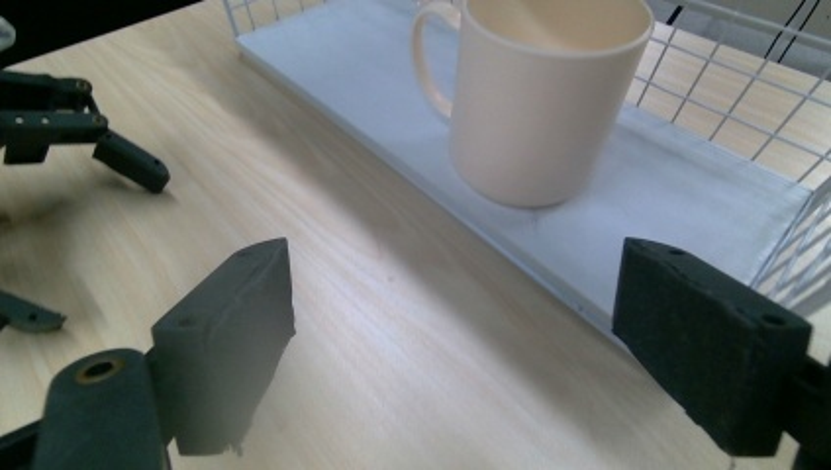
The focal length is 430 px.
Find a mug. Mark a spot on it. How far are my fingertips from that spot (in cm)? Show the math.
Where the fingertips would meet: at (448, 267), depth: about 11.2 cm
Mug: at (539, 96), depth: about 17.5 cm
Ahead = object depth - fingertip depth = 17.5 - 11.2 = 6.3 cm
Right of the fingertips: about 4.3 cm
Down from the fingertips: about -6.6 cm
Distance = sqrt(ahead^2 + right^2 + down^2) = sqrt(6.3^2 + 4.3^2 + (-6.6)^2) = 10.1 cm
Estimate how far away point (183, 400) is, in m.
0.066
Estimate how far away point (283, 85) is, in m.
0.331
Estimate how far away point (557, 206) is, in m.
0.234
